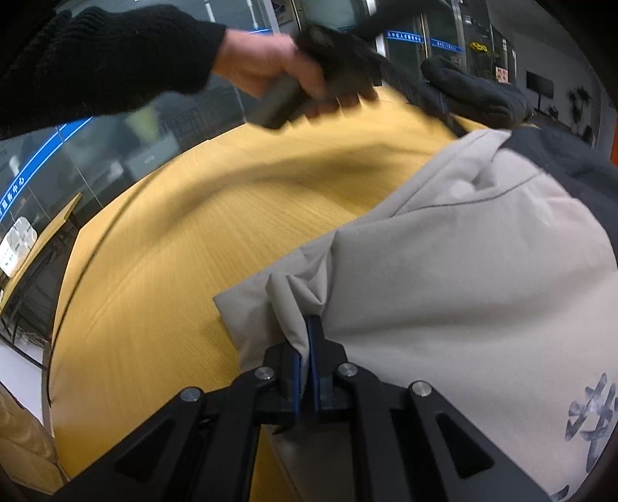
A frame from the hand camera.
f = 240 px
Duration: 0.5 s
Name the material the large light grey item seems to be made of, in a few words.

Smooth woven fabric

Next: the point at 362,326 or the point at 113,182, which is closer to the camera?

Pretty sure it's the point at 362,326.

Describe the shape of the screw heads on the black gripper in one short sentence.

The screw heads are round.

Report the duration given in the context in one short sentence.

The duration given is 0.5 s.

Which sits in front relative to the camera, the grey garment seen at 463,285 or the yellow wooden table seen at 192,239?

Pretty sure it's the grey garment.

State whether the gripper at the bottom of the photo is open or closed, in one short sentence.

The gripper is closed, pinching a fold of fabric.

